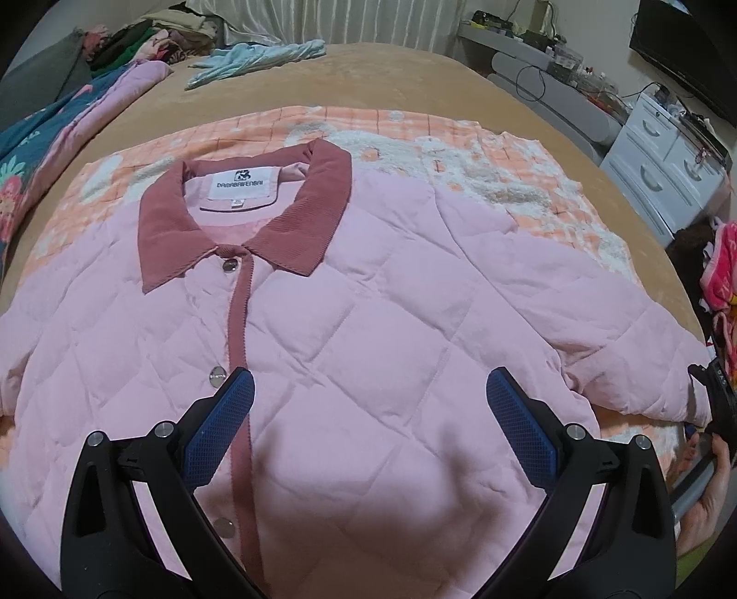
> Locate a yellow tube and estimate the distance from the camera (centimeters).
not in frame
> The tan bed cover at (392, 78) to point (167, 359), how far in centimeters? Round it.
80 centimetres
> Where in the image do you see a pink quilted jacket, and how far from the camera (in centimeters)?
(368, 322), 19 centimetres
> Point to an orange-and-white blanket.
(506, 175)
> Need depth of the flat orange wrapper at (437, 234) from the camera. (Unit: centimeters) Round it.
not in view
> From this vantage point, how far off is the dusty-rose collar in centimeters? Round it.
24 centimetres
